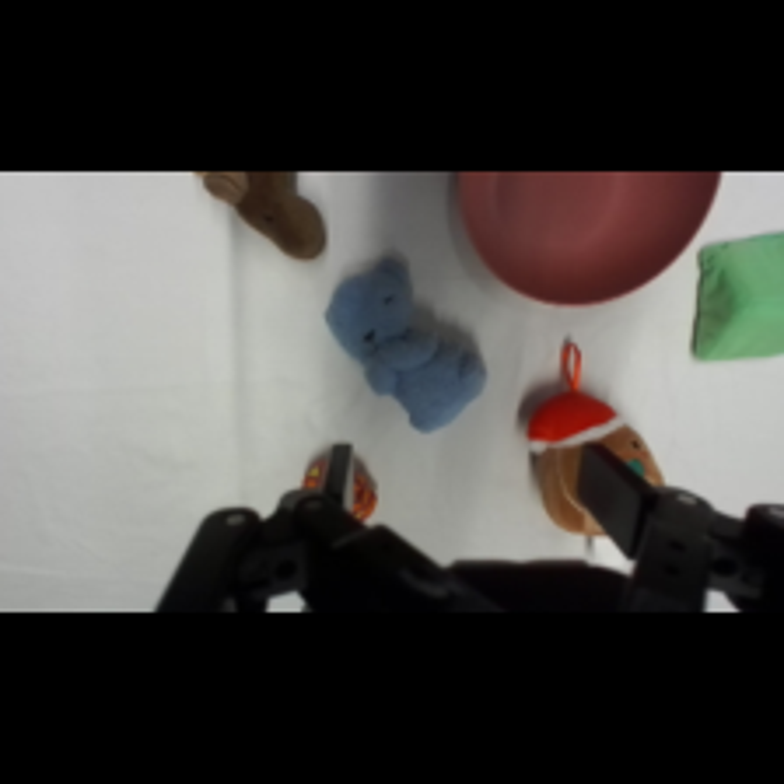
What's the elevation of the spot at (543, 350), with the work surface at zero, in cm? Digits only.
0.0
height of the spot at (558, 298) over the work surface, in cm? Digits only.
5.2
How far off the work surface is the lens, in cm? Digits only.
37.5
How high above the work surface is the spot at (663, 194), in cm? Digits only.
2.2
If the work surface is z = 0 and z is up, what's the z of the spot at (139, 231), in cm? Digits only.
0.0
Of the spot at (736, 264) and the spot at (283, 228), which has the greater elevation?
spot at (283, 228)
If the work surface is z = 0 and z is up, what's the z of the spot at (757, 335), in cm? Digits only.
3.3
